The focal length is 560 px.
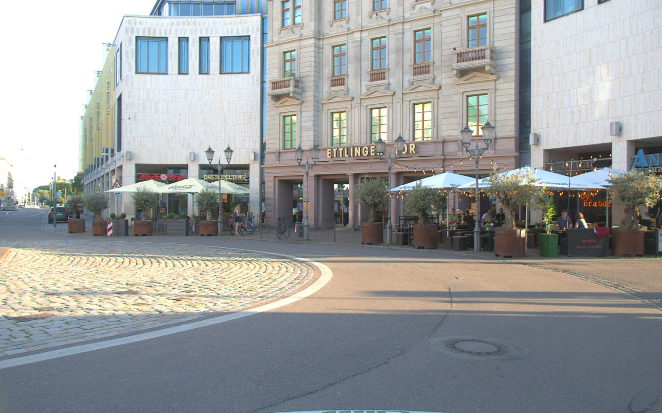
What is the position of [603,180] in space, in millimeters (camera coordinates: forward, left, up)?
(20310, -9959, 899)

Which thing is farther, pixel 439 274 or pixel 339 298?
pixel 439 274

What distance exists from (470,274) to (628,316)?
180 inches

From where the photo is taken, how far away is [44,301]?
8166 mm

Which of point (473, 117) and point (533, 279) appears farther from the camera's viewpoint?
point (473, 117)

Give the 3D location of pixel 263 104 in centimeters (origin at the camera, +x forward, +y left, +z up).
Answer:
(3905, 474, 681)

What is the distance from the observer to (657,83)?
22.4 metres

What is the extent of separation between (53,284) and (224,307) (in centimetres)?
380

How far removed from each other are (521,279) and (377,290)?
3.61 m

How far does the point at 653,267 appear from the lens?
1401 cm

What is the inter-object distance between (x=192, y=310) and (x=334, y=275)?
474 centimetres

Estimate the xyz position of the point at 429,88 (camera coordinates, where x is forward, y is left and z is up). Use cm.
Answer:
(3158, -557, 638)

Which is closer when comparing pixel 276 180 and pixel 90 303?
pixel 90 303

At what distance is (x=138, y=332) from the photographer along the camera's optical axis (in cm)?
641

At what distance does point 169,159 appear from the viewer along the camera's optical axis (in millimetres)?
39224

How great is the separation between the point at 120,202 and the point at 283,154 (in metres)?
15.1

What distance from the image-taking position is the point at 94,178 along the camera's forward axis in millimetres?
65525

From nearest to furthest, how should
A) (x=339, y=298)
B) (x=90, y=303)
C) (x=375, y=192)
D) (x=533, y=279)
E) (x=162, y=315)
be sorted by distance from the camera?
1. (x=162, y=315)
2. (x=90, y=303)
3. (x=339, y=298)
4. (x=533, y=279)
5. (x=375, y=192)

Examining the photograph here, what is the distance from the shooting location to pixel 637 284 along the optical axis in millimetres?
11219

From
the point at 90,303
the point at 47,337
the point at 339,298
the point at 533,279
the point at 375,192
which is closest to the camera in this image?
the point at 47,337

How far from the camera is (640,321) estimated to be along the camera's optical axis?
25.5 ft

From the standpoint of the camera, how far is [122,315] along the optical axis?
7.38m

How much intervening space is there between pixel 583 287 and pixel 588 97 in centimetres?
1754
